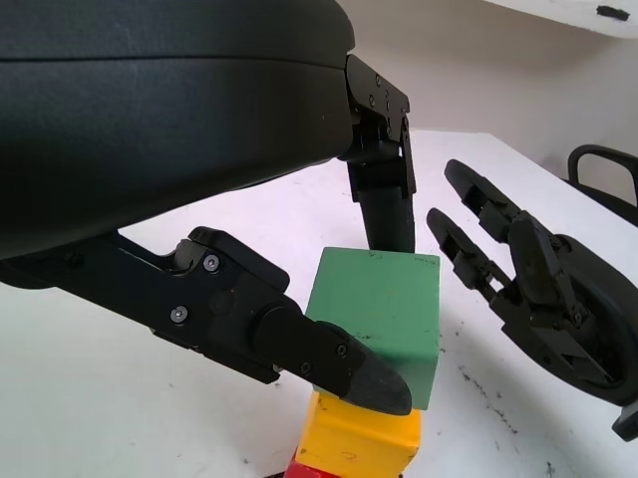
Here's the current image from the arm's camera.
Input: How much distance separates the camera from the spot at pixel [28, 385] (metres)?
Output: 0.237m
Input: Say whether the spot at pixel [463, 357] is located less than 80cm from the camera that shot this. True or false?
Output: True
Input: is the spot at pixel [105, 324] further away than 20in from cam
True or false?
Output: False
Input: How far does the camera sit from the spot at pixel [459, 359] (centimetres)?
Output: 34.8cm
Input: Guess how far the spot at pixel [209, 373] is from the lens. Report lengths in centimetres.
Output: 26.9cm
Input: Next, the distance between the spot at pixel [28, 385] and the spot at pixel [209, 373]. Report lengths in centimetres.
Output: 10.7cm
